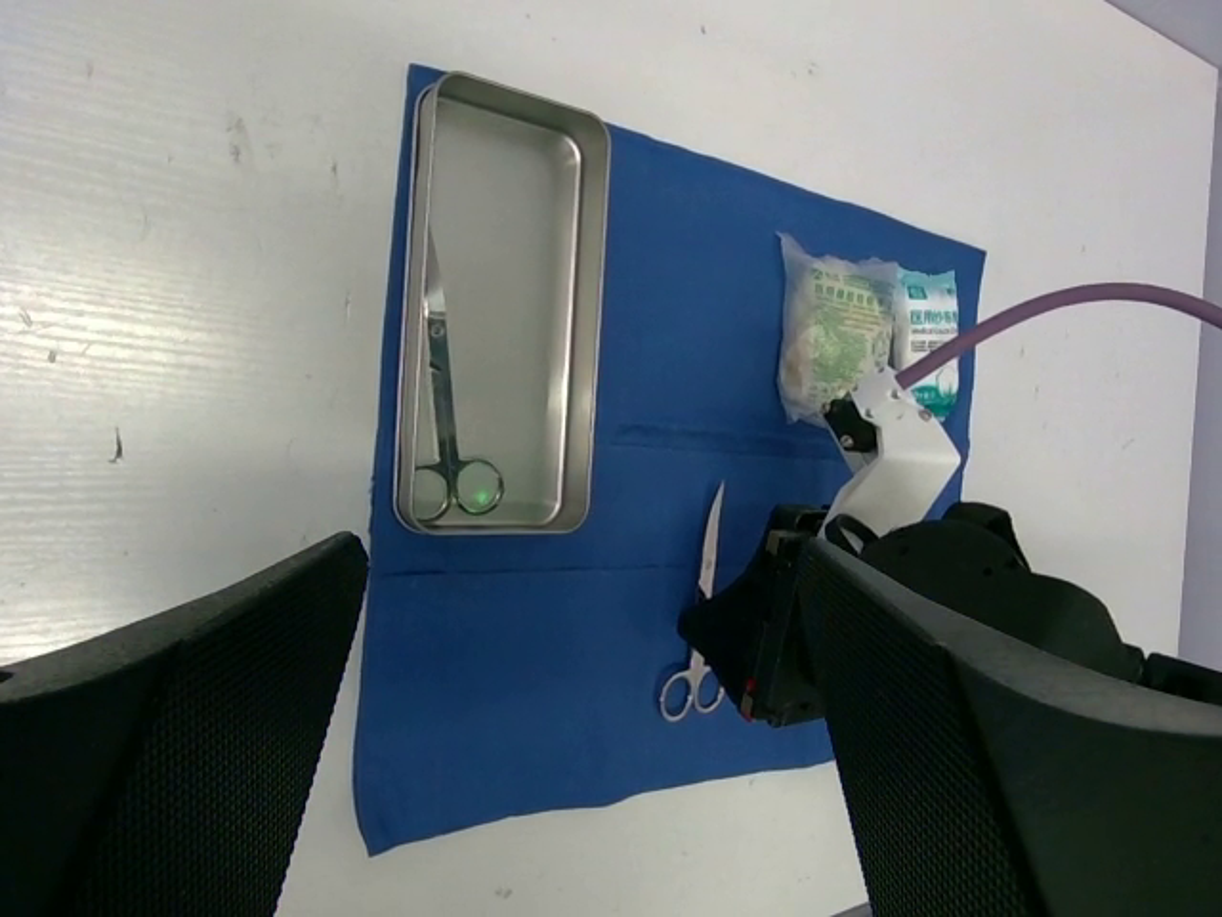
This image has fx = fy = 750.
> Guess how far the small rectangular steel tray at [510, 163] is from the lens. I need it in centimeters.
Close to 36.3 cm.
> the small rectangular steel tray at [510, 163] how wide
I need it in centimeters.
Looks like 9.6 cm.
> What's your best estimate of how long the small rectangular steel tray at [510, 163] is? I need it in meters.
Around 0.210 m, longest side.
